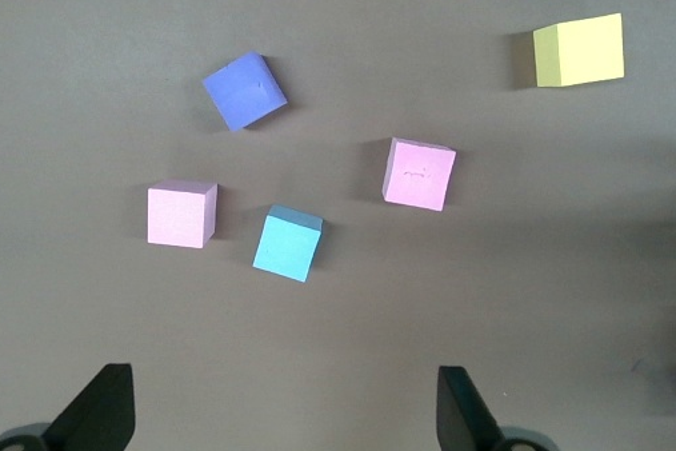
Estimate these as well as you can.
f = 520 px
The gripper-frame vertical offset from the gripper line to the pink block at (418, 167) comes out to 6 cm up.
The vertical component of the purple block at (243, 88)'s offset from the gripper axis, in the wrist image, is 14 cm up.
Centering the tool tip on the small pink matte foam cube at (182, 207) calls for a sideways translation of 13 cm left.
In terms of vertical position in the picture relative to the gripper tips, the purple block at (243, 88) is further up.
